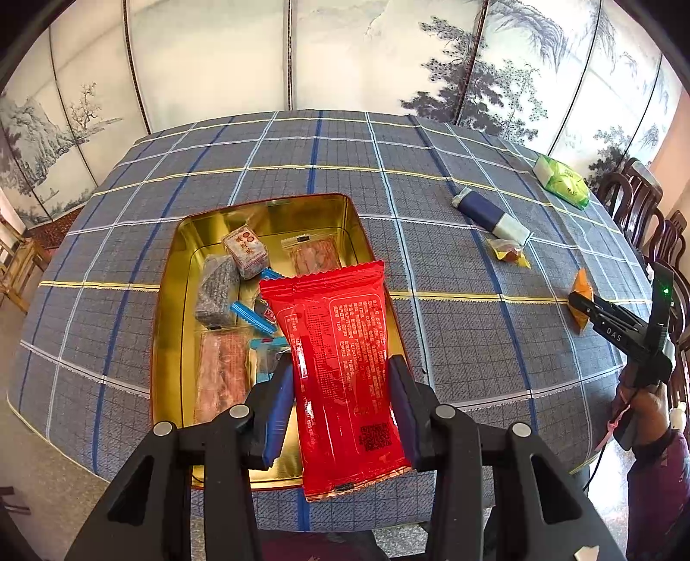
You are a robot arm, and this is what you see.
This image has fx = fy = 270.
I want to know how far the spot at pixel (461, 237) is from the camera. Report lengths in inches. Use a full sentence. Seen from the camera, the spot at pixel (461, 237) lies at a depth of 11.8 in.
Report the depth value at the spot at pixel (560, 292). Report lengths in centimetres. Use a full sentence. Measured from the camera, the spot at pixel (560, 292) is 26.8 cm away.
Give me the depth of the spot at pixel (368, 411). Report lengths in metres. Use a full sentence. The depth of the spot at pixel (368, 411) is 0.107 m.
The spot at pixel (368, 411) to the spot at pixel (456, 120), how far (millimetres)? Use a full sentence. distance from the spot at pixel (368, 411) to the spot at pixel (456, 120) is roughly 851 mm
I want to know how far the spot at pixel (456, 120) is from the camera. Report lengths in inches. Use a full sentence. The camera is separated from the spot at pixel (456, 120) by 24.9 in.
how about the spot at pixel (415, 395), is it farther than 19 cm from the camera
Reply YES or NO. NO
